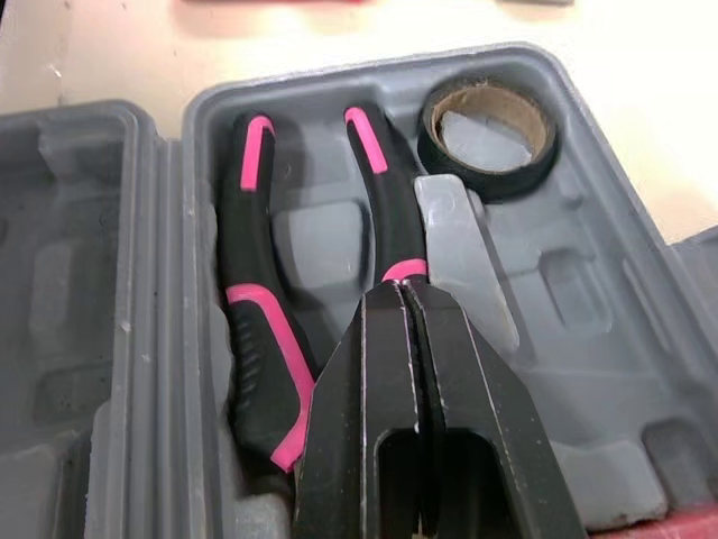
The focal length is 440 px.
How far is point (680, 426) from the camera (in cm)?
9.6
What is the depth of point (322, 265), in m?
0.116
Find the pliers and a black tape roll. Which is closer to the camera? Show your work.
Pliers: at (275, 365), depth ~ 9.0 cm
Black tape roll: at (465, 96), depth ~ 13.3 cm
Comparison: 9.0 < 13.3
Answer: pliers
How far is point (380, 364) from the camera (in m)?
0.065
